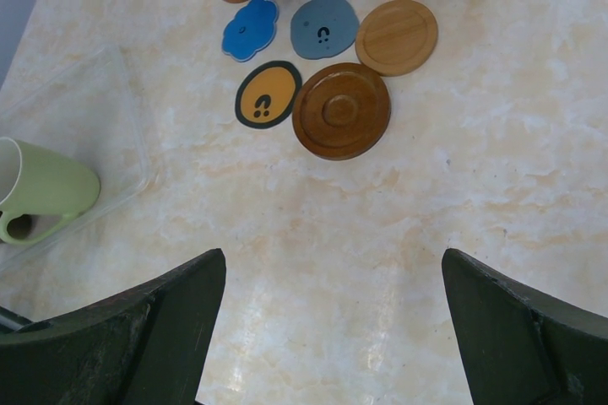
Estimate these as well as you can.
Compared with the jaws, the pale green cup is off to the left.
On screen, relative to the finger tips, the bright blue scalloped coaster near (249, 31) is higher.
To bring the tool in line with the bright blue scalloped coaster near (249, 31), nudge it left.
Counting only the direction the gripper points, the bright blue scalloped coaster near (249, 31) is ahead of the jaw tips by 387mm.
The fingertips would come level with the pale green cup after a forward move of 201mm.
